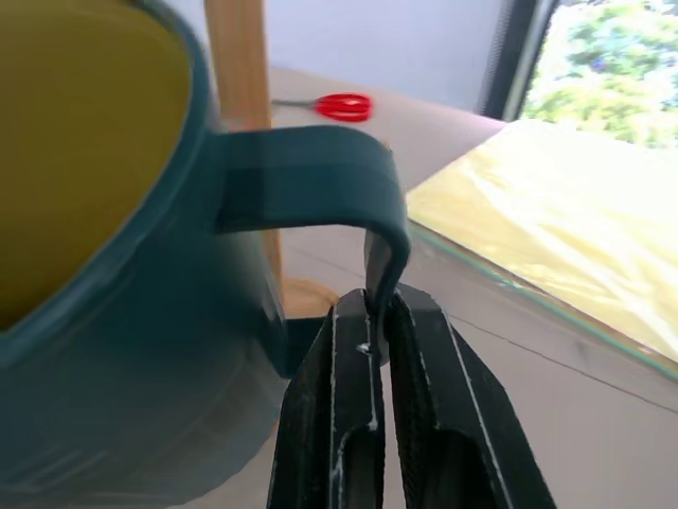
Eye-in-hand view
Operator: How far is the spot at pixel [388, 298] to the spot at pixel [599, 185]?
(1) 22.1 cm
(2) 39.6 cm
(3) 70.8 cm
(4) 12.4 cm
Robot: (2) 39.6 cm
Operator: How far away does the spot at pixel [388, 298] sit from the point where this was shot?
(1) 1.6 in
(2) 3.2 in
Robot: (2) 3.2 in
